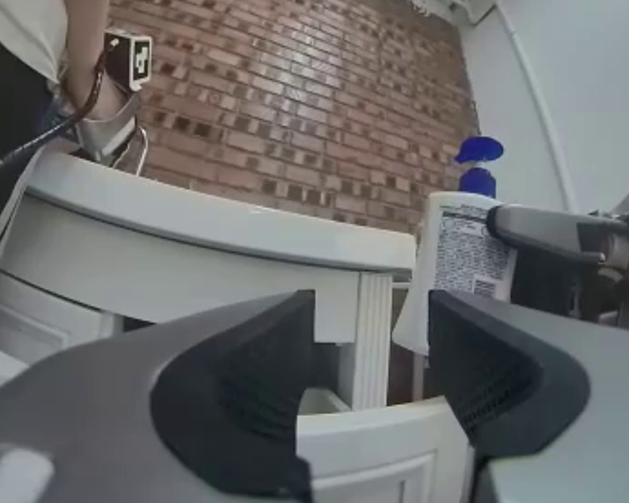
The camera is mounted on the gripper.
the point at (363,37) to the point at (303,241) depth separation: 68.5 cm
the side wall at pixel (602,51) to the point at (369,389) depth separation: 20.5 cm
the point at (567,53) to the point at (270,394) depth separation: 63.9 cm
